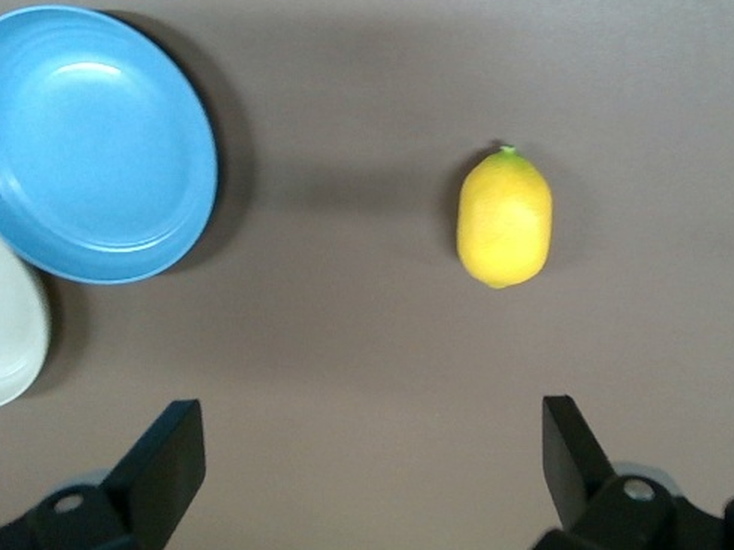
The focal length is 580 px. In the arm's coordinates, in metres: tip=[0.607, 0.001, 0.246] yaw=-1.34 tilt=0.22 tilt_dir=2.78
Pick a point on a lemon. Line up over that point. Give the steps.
Lemon: pixel (506, 196)
Where the gripper would land: (438, 175)
Gap right in the picture ≈ 0.044 m
Gap up in the picture ≈ 0.003 m
Picture right, in the arm's axes = (cos(yaw), sin(yaw)) = (cos(-1.34), sin(-1.34)) = (0.229, -0.973)
Picture up, in the arm's axes = (-sin(yaw), cos(yaw)) = (0.973, 0.229)
Move = gap right × picture right + gap up × picture up = 0.044 × (0.229, -0.973) + 0.003 × (0.973, 0.229) = (0.013, -0.042) m
Target = tip + move = (0.607, 0.001) + (0.013, -0.042) = (0.620, -0.041) m
Distance to move = √(0.013² + (-0.042)²) = 0.044 m
Lined up to begin with (within 0.02 m)? 0.044 ≥ 0.02, so no
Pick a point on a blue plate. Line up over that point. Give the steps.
Blue plate: pixel (82, 151)
Where the gripper would land: (438, 175)
Gap right in the picture ≈ -0.255 m
Gap up in the picture ≈ 0.015 m
Picture right, in the arm's axes = (cos(yaw), sin(yaw)) = (cos(-1.34), sin(-1.34)) = (0.229, -0.973)
Picture up, in the arm's axes = (-sin(yaw), cos(yaw)) = (0.973, 0.229)
Move = gap right × picture right + gap up × picture up = -0.255 × (0.229, -0.973) + 0.015 × (0.973, 0.229) = (-0.044, 0.252) m
Target = tip + move = (0.607, 0.001) + (-0.044, 0.252) = (0.563, 0.253) m
Distance to move = √((-0.044)² + 0.252²) = 0.256 m
Lined up to begin with (within 0.02 m)? 0.256 ≥ 0.02, so no
